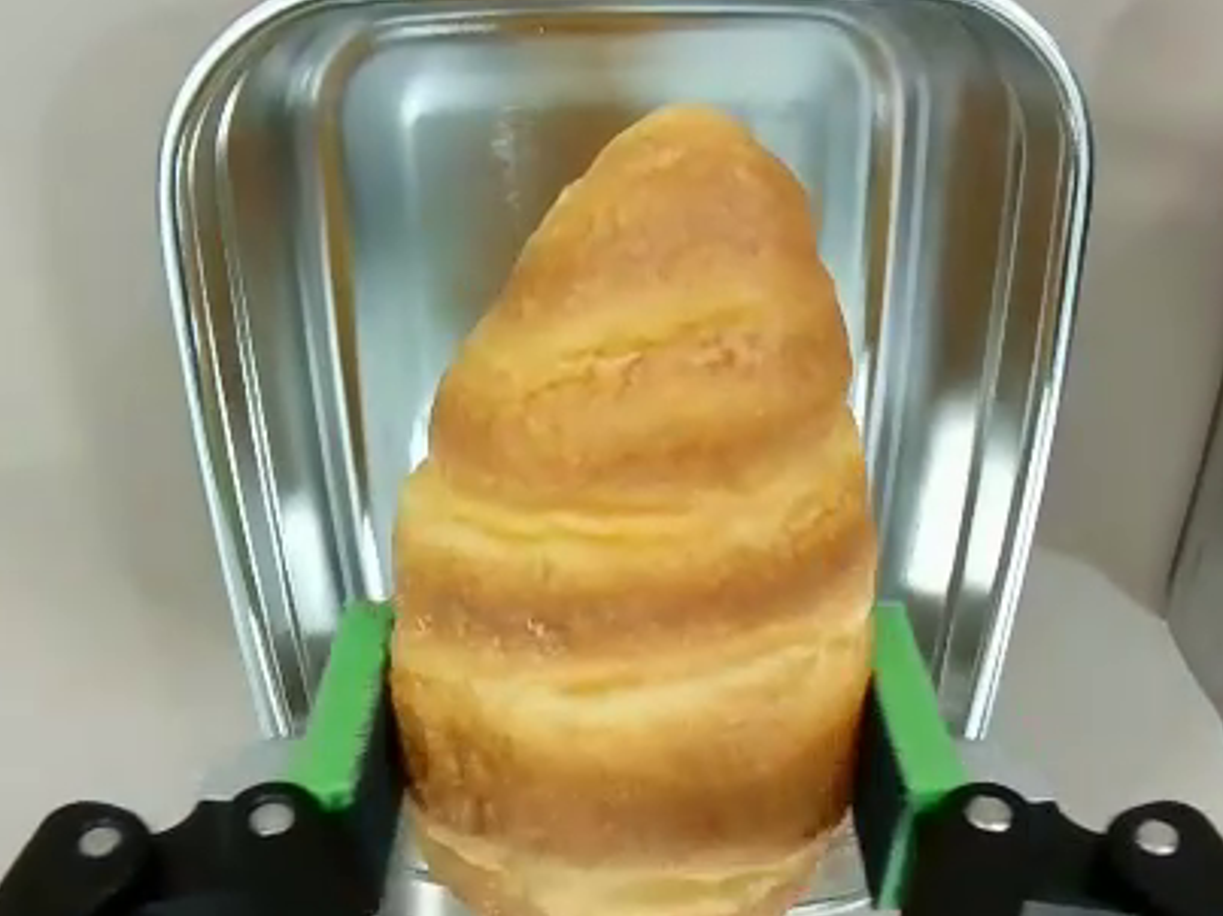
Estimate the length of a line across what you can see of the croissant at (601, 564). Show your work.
Physical size ≈ 5.3 cm
Edge pixels: (396, 564), (875, 564)
Size in the image = 875 − 396 = 479 px
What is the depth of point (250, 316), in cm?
16.3
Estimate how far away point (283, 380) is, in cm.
18.1
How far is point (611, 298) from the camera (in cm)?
11.3
